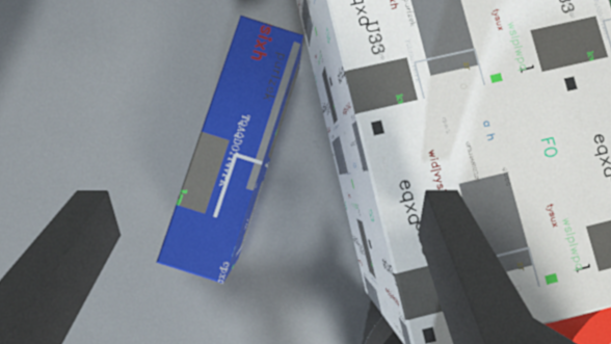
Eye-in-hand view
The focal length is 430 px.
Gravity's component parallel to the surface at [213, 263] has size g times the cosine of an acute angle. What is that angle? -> 90 deg
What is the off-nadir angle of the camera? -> 3 deg
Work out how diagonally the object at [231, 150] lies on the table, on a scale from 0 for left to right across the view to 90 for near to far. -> 73 deg
